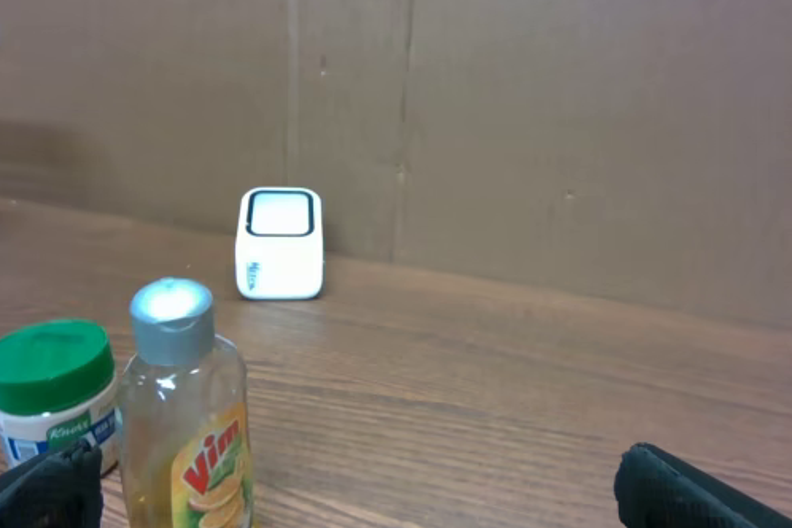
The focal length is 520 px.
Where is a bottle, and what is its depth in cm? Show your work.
Pixel: (183, 450)
Opposite edges: (121, 429), (246, 419)
Apparent size = sqrt((246 - 121)^2 + (429 - 419)^2) = 125 px
Actual size: about 5.2 cm
Distance from the camera = focal length * actual size / apparent size = 520 * 5.2 / 125 = 21.6 cm
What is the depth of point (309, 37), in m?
0.59
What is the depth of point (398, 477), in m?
0.34
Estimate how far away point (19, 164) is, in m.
0.80
